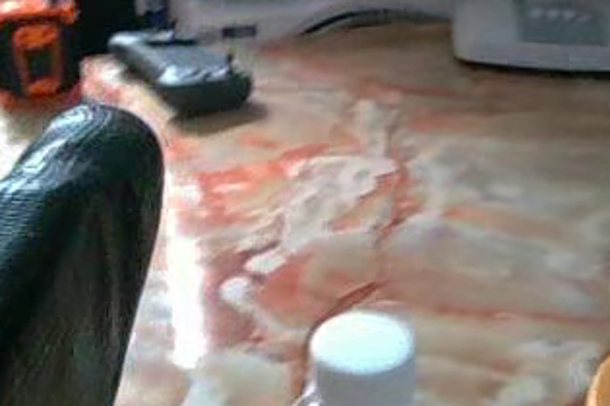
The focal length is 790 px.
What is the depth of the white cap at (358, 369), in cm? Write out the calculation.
Actual span ~ 2.8 cm
Opposite edges: (312, 369), (413, 369)
Span in pixels = 413 - 312 = 101 px
Depth = focal length * actual span / span in pixels = 790 * 2.8 / 101 = 21.9 cm
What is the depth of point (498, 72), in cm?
88.2
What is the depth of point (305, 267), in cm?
49.9
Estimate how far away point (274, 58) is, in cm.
91.1
